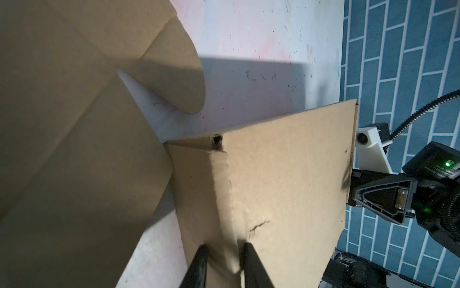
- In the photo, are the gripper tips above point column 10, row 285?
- Yes.
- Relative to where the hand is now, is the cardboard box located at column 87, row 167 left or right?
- Compared with the jaws, the cardboard box located at column 87, row 167 is off to the left.
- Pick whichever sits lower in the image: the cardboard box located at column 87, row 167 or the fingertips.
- In the image, the fingertips appear lower than the cardboard box located at column 87, row 167.
